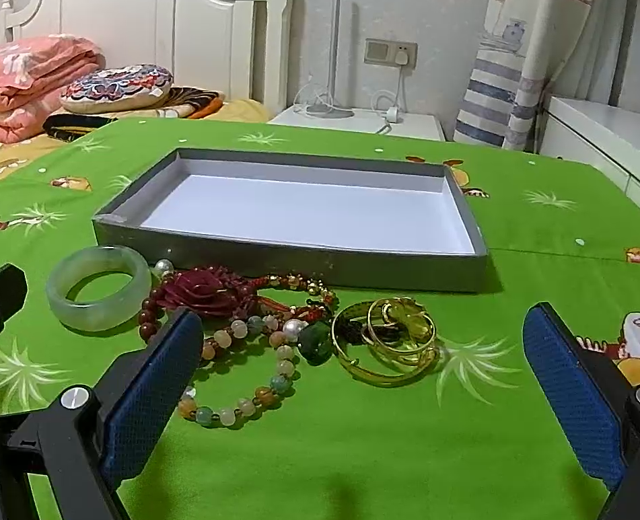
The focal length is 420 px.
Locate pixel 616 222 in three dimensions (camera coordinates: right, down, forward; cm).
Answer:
(32.4, -3.1, 37.3)

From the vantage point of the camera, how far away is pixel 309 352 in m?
0.23

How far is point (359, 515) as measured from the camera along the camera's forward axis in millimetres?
153

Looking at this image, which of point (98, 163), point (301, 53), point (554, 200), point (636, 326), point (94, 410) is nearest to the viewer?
point (94, 410)

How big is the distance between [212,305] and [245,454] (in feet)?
0.32

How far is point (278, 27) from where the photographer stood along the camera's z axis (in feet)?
4.01

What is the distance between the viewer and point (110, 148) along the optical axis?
1.699 ft

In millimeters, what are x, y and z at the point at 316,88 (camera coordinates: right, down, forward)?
(-19, -592, 1359)

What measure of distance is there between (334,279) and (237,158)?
0.21 m

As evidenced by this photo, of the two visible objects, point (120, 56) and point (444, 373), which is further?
point (120, 56)

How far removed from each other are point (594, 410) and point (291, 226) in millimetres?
302

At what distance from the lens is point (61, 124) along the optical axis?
106.1 cm

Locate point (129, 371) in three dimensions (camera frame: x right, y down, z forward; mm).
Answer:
(-43, 26, 86)

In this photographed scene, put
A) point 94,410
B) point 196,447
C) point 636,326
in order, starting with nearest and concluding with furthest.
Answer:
1. point 94,410
2. point 196,447
3. point 636,326

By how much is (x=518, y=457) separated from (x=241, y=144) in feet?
1.60

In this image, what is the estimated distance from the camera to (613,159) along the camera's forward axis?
0.49 m

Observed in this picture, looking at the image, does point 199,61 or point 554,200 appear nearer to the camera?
point 554,200

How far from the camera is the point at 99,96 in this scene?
1002 millimetres

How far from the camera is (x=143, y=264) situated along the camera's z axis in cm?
27.3

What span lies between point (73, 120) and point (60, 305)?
1.08 metres

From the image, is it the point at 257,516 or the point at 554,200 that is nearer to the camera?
the point at 257,516

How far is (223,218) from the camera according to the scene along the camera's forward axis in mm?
360

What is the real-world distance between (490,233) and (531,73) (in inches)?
22.89
